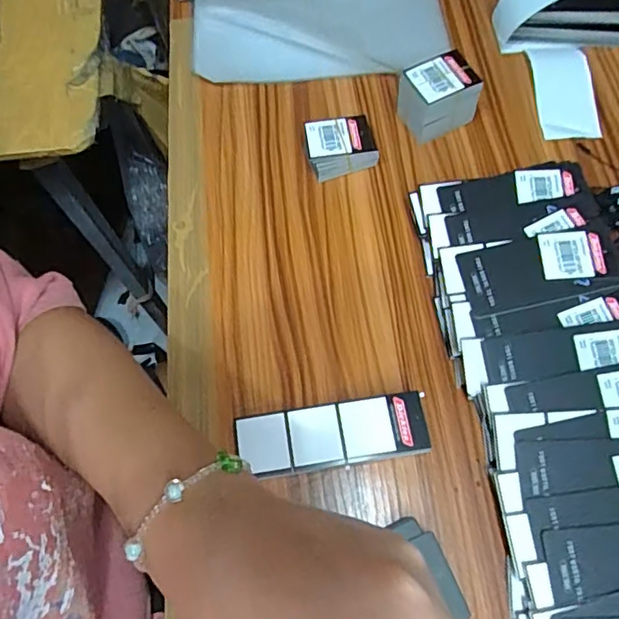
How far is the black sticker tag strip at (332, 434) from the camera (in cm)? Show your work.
Endpoints: (236, 450), (425, 419)
Real span ≈ 12.3 cm
Span in the image = sqrt((425 - 236)^2 + (450 - 419)^2) = 192 px
Focal length ≈ 530 px
Depth = focal length * real span / span in the image = 530 * 12.3 / 192 = 34.0 cm
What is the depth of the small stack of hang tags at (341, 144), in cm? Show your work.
Endpoints: (307, 156), (373, 136)
Real span ≈ 5.6 cm
Span in the image = sqrt((373 - 307)^2 + (156 - 136)^2) = 69 px
Depth = focal length * real span / span in the image = 530 * 5.6 / 69 = 43.0 cm
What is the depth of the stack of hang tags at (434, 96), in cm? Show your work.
Endpoints: (398, 115), (481, 78)
Real span ≈ 7.3 cm
Span in the image = sqrt((481 - 398)^2 + (115 - 78)^2) = 91 px
Depth = focal length * real span / span in the image = 530 * 7.3 / 91 = 42.5 cm
